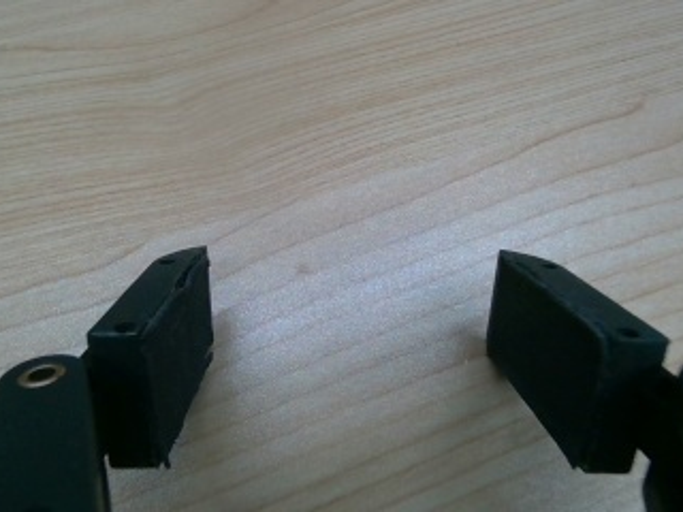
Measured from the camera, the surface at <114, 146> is 5.2 in away.
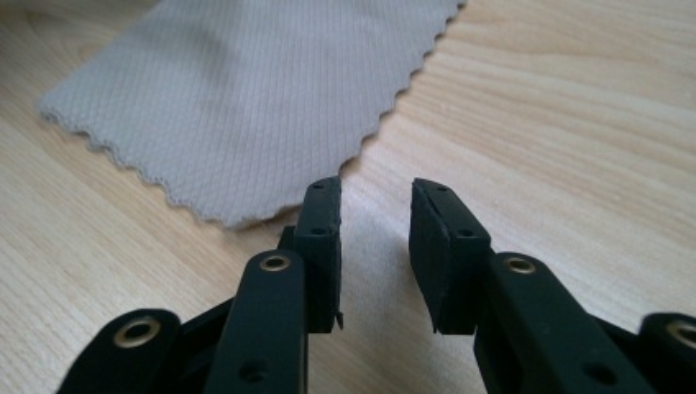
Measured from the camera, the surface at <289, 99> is 5.8 in away.
